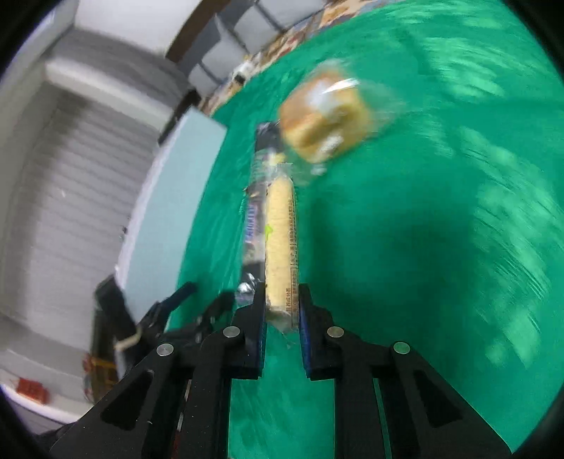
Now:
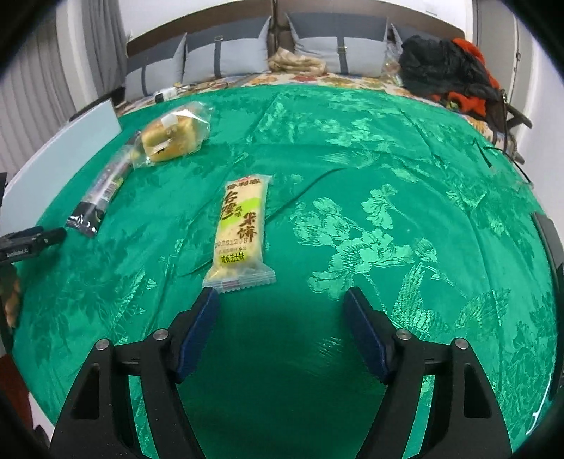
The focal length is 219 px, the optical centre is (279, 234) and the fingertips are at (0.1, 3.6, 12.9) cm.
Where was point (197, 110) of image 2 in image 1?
[341, 72]
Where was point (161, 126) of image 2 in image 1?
[316, 114]
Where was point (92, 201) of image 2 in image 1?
[259, 255]
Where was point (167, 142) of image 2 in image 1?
[336, 134]
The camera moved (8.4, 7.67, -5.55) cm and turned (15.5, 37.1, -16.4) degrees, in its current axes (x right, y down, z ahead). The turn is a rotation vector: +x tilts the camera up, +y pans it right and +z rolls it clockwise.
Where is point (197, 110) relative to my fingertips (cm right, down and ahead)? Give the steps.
Match in image 1: (341, 72)
Lens distortion: too large to triangulate
Depth: about 24.2 cm
Right of the camera: about -10.8 cm
Down from the camera: about -16.4 cm
Offset = (right, down, depth) - fingertips = (-10.8, -16.4, 24.2) - (0.1, 3.6, 12.9) = (-10.9, -20.0, 11.3) cm
Would the fingertips close on that exact spot? no
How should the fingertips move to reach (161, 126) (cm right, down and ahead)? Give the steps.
Match in image 1: (316, 114)
Lens distortion: too large to triangulate
Depth: about 20.6 cm
Right of the camera: about -13.7 cm
Down from the camera: about -12.5 cm
Offset = (right, down, depth) - fingertips = (-13.7, -12.5, 20.6) - (0.1, 3.6, 12.9) = (-13.8, -16.1, 7.7) cm
Would the fingertips close on that exact spot? no
